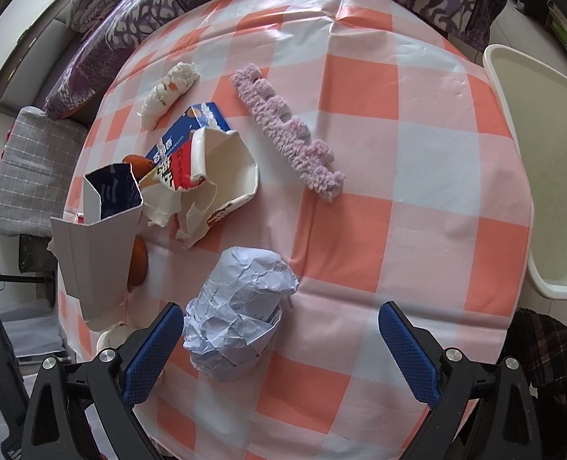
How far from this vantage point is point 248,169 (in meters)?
0.171

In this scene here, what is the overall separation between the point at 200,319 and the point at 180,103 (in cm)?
22.6

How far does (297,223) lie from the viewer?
0.508 feet

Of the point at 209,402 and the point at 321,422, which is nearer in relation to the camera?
the point at 321,422

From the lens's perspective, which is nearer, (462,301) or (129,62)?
(462,301)

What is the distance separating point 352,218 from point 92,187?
0.176 m

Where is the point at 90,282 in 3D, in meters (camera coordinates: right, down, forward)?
(-0.157, 0.041, 0.145)

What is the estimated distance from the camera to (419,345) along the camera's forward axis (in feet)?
0.234

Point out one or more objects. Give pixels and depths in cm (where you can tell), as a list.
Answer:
- purple fuzzy strip [286,132]: 15.1 cm
- crumpled paper ball [239,316]: 11.9 cm
- torn wrapper [212,171]
- cream bin [540,171]
- wrapped tissue roll [169,93]: 20.7 cm
- purple-covered bed [126,23]

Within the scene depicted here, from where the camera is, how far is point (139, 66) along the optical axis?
282mm

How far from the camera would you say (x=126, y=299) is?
0.215m

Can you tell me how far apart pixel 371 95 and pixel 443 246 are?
0.113 m

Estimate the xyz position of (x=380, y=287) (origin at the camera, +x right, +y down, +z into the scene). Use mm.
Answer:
(57, 33, 130)

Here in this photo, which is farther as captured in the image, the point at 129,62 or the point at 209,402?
the point at 129,62

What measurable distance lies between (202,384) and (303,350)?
0.102 m

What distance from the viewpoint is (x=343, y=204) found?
0.146 m

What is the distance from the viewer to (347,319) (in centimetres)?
13.5

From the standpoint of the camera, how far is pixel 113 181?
15.2 cm
